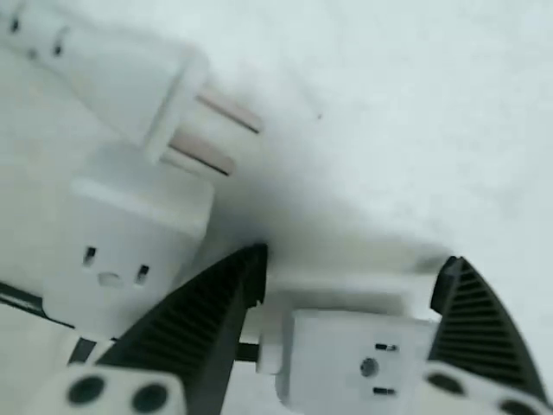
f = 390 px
farther of point (47, 333) and point (98, 188)	Point (47, 333)
Euclidean distance point (123, 262) to point (501, 371)	88 mm
line length point (498, 271) to point (234, 132)	95 mm
direct distance point (98, 188)–point (384, 116)	68 mm
camera depth of point (498, 271)	126 mm
depth at point (234, 132)	95 mm
point (123, 262) z-depth	98 mm
